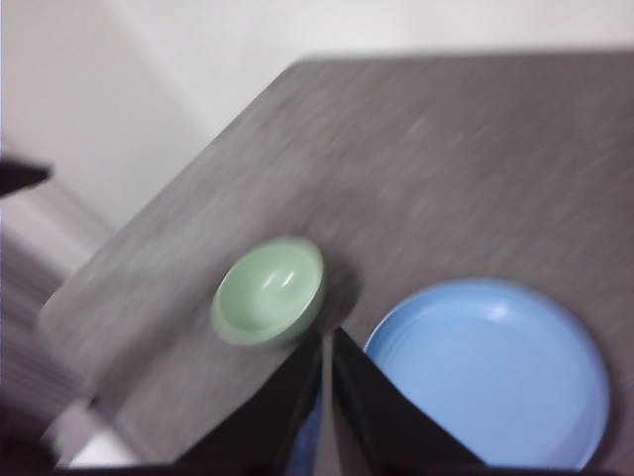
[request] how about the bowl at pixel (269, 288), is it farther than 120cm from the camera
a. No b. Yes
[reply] a.
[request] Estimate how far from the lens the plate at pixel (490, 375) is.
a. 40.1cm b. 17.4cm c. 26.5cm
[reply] a.
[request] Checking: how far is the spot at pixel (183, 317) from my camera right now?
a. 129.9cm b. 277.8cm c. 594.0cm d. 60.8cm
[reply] d.
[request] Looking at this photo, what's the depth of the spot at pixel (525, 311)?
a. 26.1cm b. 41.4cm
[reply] b.
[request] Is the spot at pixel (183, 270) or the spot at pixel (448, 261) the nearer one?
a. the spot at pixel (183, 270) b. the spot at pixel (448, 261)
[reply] b.
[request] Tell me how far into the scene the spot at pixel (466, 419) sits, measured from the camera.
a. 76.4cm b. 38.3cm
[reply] b.
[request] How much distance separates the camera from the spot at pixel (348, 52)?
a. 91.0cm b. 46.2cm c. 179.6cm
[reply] a.
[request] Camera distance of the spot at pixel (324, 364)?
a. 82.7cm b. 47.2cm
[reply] b.
